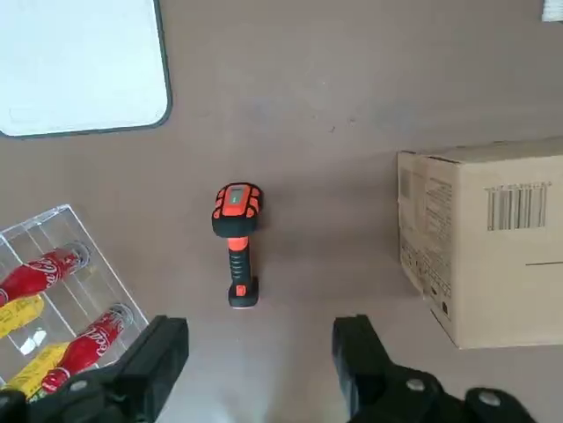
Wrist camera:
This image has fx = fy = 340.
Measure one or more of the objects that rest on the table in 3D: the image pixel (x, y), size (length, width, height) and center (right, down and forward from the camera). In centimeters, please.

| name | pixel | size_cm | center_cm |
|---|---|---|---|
| orange black power drill | [238, 206] | [19.0, 6.9, 9.9] | [-6.0, 5.3, 54.8] |

